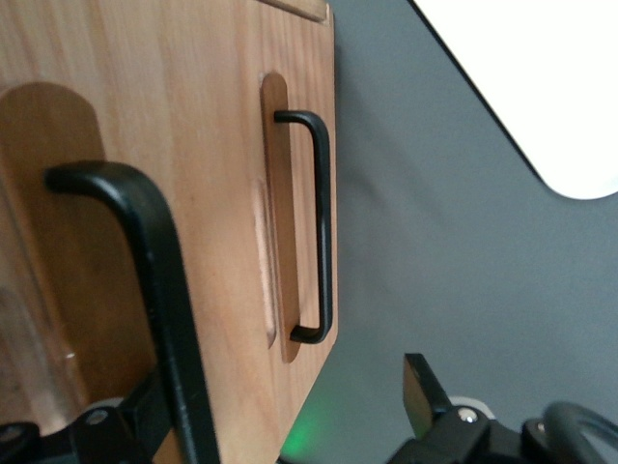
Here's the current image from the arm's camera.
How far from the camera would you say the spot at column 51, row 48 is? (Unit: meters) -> Roughly 0.100 m.
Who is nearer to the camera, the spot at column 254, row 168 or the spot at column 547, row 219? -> The closer one is the spot at column 254, row 168.
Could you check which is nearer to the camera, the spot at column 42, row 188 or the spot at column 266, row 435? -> That would be the spot at column 42, row 188.
